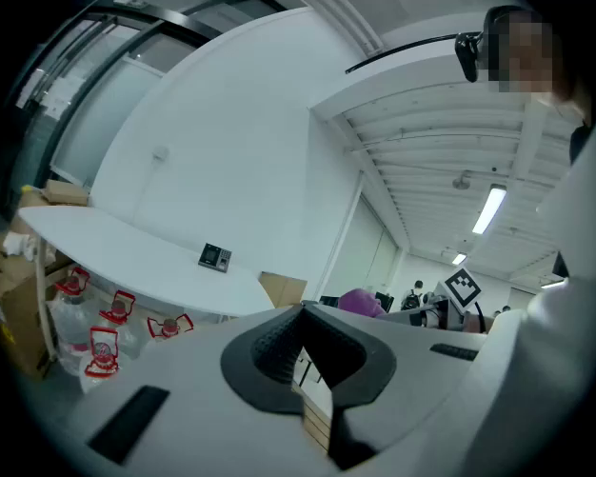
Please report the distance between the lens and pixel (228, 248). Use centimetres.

I'd estimate 106.2 cm.

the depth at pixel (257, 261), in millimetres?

It's roughly 1242 mm from the lens.

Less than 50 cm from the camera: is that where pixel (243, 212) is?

No

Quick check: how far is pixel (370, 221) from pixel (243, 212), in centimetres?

It's about 262.4 cm.

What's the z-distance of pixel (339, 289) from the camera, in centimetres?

Estimated at 248.8 cm.

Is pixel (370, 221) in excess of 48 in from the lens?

Yes

